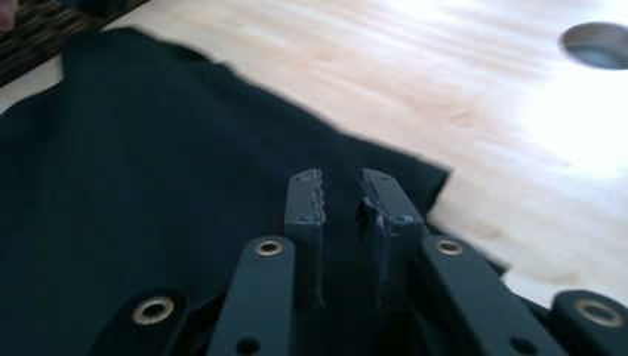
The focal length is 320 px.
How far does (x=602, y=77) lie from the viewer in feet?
0.647

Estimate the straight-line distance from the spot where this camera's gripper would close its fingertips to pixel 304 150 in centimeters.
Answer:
8.7

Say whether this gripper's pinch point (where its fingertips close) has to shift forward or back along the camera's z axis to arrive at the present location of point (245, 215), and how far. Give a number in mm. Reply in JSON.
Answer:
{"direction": "forward", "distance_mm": 60}

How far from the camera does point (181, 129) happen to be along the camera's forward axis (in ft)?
0.694

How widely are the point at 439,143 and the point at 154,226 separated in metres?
0.168

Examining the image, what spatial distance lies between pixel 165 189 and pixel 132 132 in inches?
2.30

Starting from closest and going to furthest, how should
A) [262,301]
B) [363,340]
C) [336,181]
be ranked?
1. [262,301]
2. [363,340]
3. [336,181]

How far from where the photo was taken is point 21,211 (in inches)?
7.89

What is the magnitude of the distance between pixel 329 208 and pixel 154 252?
95mm

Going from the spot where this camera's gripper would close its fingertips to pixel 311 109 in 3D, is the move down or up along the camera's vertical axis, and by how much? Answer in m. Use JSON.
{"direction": "up", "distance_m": 0.053}

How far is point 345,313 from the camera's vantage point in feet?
0.403

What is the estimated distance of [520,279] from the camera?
0.143 m

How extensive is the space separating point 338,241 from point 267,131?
90 millimetres

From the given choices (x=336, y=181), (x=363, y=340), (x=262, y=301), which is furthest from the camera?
(x=336, y=181)

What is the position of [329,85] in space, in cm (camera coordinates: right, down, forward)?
(1.1, -6.6, 22.9)

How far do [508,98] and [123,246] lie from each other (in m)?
0.242

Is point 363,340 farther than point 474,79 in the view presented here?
No

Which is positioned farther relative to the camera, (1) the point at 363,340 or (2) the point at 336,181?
(2) the point at 336,181

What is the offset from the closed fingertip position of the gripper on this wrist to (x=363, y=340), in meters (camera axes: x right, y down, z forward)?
(0.009, 0.051, 0.001)

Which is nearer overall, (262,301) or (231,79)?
(262,301)

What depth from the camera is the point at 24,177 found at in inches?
8.47

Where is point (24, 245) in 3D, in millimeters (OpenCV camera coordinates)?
(-168, 39, 186)

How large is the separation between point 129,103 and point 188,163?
3.06 inches

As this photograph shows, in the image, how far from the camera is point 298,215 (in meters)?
0.078

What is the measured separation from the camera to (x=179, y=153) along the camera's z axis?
0.661 ft

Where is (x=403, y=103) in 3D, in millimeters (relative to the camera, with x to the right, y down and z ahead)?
(59, -49, 210)

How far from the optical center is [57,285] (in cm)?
16.9
